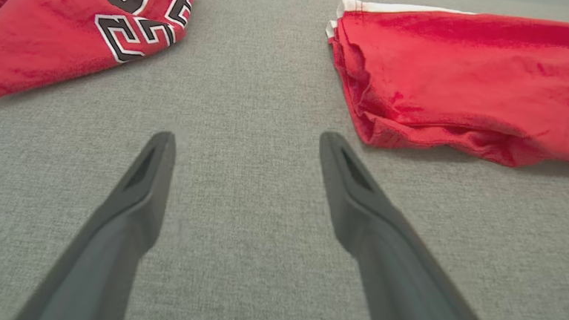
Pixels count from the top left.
If you measured straight from pixel (288, 178) to pixel (472, 48) with a ruler, what would you get, in centimeters? Tell me briefly. roughly 19.7 cm
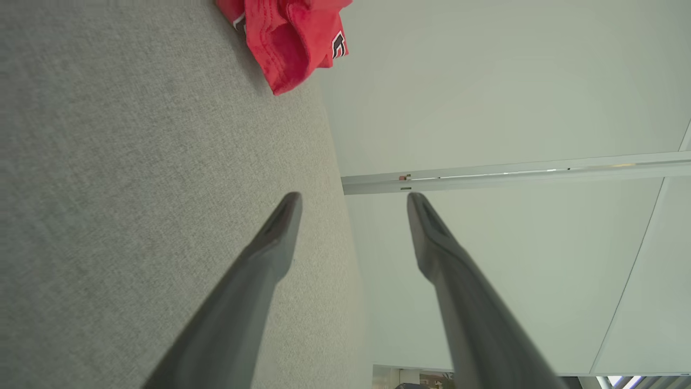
If you measured straight from pixel (528, 60) to pixel (140, 283) with a ruler, what would you get, in centimeters? Tell me briefly. roughly 80.6 cm
